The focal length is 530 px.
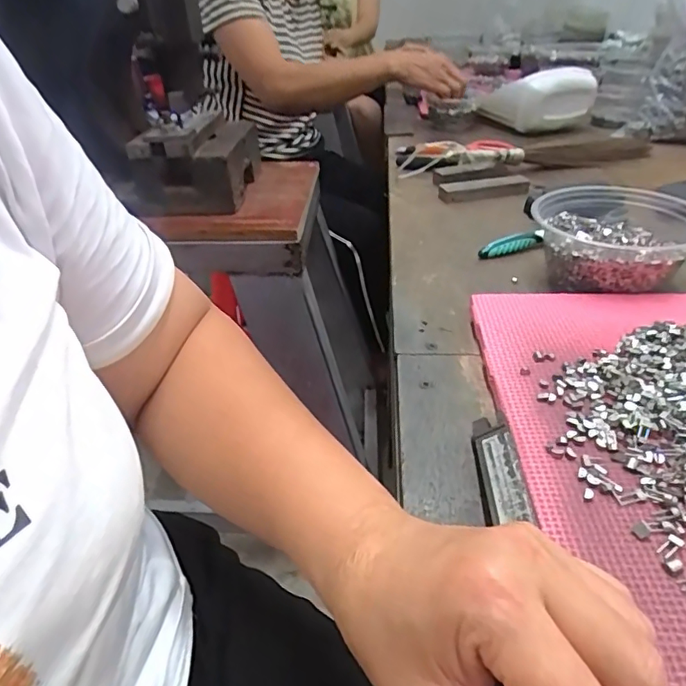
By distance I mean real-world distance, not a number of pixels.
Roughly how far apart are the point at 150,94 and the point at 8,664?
66.1 centimetres

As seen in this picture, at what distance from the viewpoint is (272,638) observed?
0.307 m

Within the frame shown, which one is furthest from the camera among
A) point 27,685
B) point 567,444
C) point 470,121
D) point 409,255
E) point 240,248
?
point 470,121

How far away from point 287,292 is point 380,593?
56.6 centimetres

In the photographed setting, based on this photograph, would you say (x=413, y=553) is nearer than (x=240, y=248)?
Yes

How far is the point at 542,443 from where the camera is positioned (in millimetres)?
287

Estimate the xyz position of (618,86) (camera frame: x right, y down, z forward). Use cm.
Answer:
(49.9, -46.5, 95.6)

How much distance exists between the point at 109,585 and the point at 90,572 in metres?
0.014

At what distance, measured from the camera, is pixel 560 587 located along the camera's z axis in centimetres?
16.0

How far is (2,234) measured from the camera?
0.661 ft

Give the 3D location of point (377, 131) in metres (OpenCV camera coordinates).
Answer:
(0.116, -0.701, 1.749)

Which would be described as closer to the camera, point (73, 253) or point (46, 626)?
point (46, 626)

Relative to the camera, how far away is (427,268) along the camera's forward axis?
0.503m

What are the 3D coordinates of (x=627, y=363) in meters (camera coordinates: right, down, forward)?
(0.179, 0.013, 0.333)

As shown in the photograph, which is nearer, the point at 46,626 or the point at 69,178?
the point at 46,626

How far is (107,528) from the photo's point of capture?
0.198 m

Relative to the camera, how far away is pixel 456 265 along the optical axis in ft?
1.679

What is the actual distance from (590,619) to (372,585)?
2.80 inches

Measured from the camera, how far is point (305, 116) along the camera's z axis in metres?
1.163

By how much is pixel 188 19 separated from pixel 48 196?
1.859 ft

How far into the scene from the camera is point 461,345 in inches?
15.33

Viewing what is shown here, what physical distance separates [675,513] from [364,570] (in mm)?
154

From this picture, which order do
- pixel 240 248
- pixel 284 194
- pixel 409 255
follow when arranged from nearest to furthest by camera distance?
pixel 409 255, pixel 240 248, pixel 284 194
